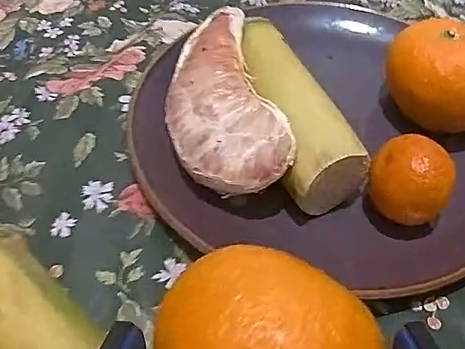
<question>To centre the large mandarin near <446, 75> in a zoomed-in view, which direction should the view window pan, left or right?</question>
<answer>right</answer>
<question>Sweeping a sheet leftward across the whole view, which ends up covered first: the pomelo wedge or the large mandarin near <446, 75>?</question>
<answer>the large mandarin</answer>
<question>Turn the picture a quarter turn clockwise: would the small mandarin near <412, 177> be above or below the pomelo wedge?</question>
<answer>below</answer>
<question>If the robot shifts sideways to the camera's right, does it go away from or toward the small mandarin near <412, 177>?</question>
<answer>toward</answer>
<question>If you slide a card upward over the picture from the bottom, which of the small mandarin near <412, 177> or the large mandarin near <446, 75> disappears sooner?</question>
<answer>the small mandarin</answer>
